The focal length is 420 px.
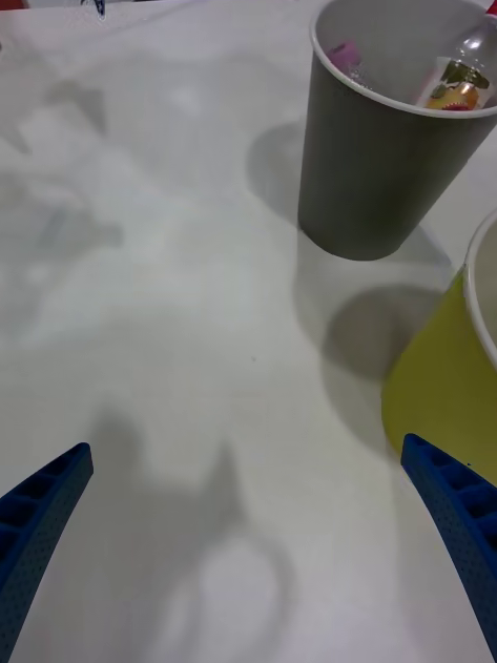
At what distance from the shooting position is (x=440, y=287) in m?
0.535

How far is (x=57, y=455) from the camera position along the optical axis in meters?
0.395

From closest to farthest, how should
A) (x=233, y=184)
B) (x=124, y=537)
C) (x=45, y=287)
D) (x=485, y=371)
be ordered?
(x=485, y=371)
(x=124, y=537)
(x=45, y=287)
(x=233, y=184)

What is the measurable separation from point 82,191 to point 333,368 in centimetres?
40.4

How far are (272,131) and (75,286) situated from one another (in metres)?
0.390

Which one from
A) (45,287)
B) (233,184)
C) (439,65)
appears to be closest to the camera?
(439,65)

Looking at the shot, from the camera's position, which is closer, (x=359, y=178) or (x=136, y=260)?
(x=359, y=178)

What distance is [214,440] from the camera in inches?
16.58

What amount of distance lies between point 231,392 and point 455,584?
0.919 feet

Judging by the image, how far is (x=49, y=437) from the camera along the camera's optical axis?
402 mm

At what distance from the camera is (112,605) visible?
343 mm

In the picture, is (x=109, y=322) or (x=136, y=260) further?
(x=136, y=260)

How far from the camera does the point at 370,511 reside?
1.330 feet

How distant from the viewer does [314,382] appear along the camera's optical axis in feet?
1.518

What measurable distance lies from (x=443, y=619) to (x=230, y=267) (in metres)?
0.424

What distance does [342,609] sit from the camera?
36.4cm

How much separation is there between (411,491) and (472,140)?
1.102 feet

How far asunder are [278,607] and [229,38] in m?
0.876

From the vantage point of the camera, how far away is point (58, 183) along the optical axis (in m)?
0.557

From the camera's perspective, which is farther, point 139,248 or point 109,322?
point 139,248

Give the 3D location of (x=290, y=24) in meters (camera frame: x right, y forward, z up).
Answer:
(0.080, 0.784, 0.587)

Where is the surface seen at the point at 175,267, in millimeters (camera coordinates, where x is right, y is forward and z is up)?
(-90, 514, 80)

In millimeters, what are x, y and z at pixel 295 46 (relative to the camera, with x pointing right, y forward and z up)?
(87, 754, 523)
